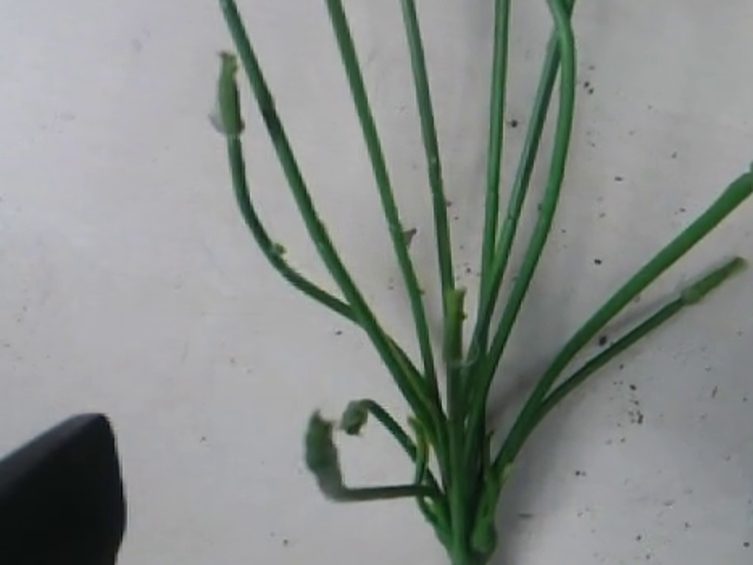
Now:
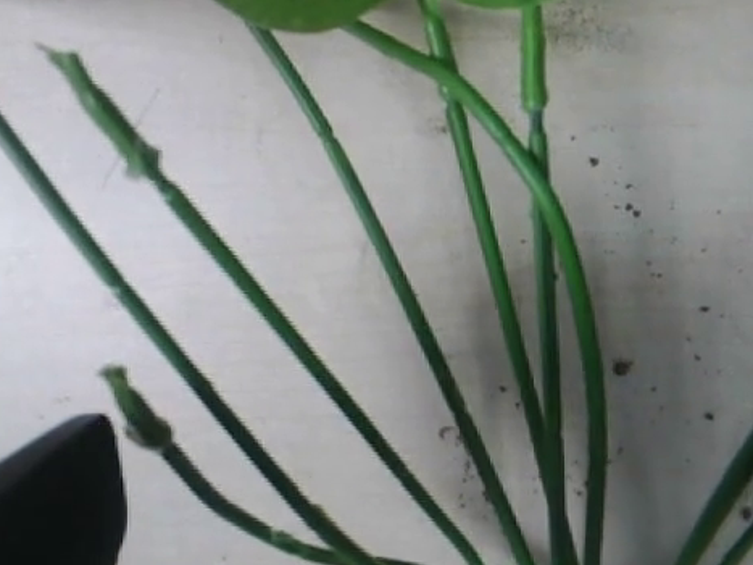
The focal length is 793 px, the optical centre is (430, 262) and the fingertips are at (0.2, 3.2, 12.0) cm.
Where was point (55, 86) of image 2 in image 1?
out of view
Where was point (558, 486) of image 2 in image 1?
[497, 269]
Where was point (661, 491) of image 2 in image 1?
[548, 310]
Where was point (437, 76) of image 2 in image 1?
out of view
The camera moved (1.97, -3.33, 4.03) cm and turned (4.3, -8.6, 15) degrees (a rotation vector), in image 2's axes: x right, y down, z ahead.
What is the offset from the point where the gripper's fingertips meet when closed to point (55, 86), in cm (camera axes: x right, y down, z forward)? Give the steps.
Match in image 1: out of view, so can't triangulate
Estimated depth ≈ 17.5 cm
Right of the camera = (x − centre x) × depth / focal length = (55 − 430) × 17.5 / 793 = -8.3 cm
Down from the camera = (y − centre y) × depth / focal length = (86 − 262) × 17.5 / 793 = -3.9 cm
From the fingertips = (right, down, depth) − fingertips = (-8.3, -3.9, 17.5) − (0.2, 3.2, 12.0) = (-8.5, -7.1, 5.5) cm
If I closed now, would that point be between the fingertips? no
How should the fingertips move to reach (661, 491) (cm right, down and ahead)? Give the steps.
Match in image 1: (548, 310)
Lens distortion: small
Without the rotation = (548, 310) rotated by (-4.3, 8.6, -15) degrees = (690, 323)
Shift in y = 323 − 491 = -168 px
Pixels from centre = 323 − 262 = 61 px
Depth = (focal length × move down − pixels from centre × move ahead) / shift = (793 × (-3.33) − 61 × 4.03) / (-168) = (-2640.69 − 245.83) / (-168) = -2886.52 / (-168) = 17.2 cm
Right of the camera = (x − centre x) × depth / focal length = (661 − 430) × 17.2 / 793 = 5.0 cm
Down from the camera = (y − centre y) × depth / focal length = (491 − 262) × 17.2 / 793 = 5.0 cm
From the fingertips = (right, down, depth) − fingertips = (5.0, 5.0, 17.2) − (0.2, 3.2, 12.0) = (4.8, 1.8, 5.2) cm
If I closed now, would that point be between the fingertips? no
